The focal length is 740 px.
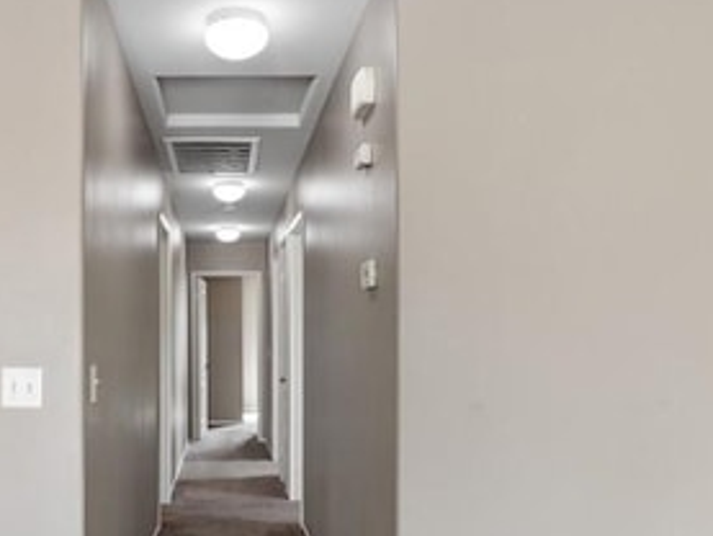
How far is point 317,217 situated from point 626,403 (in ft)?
7.03

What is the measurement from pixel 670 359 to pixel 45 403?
194 cm

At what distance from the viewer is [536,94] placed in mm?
2461

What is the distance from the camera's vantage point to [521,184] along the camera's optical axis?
2.42m

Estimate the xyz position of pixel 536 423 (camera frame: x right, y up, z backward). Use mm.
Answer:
(540, -490, -2345)

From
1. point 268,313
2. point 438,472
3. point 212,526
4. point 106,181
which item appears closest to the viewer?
point 438,472

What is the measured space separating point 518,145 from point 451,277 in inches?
18.0

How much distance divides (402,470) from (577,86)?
130 cm

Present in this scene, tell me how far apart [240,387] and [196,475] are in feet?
14.1

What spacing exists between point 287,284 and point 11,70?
3711 millimetres

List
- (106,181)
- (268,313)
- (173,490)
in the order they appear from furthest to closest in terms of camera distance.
(268,313), (173,490), (106,181)

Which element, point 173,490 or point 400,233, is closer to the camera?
point 400,233

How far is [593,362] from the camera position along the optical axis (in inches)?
94.5

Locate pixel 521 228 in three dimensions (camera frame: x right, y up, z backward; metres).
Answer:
(0.49, 0.11, -2.40)

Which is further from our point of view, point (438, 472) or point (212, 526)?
point (212, 526)

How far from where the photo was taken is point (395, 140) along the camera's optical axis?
242cm

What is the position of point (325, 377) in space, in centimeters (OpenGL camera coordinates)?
(-17, -57, -373)

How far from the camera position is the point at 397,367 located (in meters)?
2.30

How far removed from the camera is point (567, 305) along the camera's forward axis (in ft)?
7.89

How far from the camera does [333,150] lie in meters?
3.66

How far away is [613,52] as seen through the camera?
2.52 meters

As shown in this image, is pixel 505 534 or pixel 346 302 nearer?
pixel 505 534

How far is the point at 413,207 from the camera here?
2346mm
